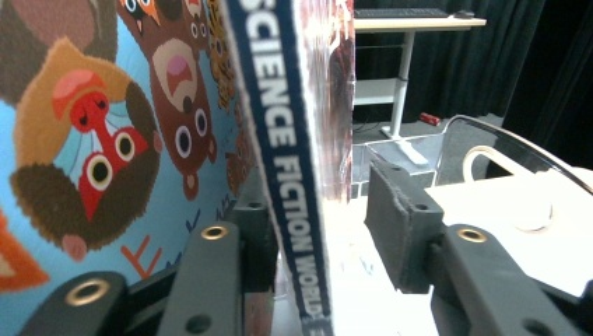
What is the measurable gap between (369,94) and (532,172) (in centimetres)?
172.1

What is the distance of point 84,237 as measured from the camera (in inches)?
2.39

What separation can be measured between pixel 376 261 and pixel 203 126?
0.238 meters

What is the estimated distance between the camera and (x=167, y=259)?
0.092 m

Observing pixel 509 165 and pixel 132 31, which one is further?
pixel 509 165

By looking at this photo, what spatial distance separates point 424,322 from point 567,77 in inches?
54.30

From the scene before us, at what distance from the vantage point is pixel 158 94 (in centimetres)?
9.1

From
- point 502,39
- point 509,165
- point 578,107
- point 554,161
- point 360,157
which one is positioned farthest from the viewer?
point 502,39

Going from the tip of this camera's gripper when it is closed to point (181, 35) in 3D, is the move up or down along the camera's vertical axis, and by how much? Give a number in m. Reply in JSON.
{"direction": "up", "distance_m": 0.053}

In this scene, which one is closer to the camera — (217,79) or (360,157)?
(217,79)

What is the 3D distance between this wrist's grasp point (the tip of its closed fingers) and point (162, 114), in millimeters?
60

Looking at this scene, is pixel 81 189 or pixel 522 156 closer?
pixel 81 189

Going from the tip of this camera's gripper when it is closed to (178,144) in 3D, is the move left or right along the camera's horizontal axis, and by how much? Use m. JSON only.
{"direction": "left", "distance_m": 0.051}

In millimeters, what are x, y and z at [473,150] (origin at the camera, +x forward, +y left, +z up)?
(241, -142, 14)

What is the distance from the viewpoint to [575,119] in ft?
3.933

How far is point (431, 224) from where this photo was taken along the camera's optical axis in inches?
2.90

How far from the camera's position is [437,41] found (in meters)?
1.894

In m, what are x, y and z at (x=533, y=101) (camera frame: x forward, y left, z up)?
(1.268, -1.002, 0.281)

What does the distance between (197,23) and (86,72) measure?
7.0 centimetres

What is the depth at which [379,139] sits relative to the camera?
1.952m

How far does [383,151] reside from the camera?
0.262 metres

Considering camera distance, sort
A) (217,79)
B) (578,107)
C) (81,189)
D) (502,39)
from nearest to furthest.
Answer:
(81,189)
(217,79)
(578,107)
(502,39)

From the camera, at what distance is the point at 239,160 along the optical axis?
17.6 centimetres

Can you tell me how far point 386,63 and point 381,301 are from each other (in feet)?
5.797

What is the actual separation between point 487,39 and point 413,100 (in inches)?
23.78

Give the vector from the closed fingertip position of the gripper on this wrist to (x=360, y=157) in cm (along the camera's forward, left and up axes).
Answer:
(14.2, -4.3, 1.6)

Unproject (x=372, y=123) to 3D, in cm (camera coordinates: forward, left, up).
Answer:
(216.2, -54.6, 31.5)
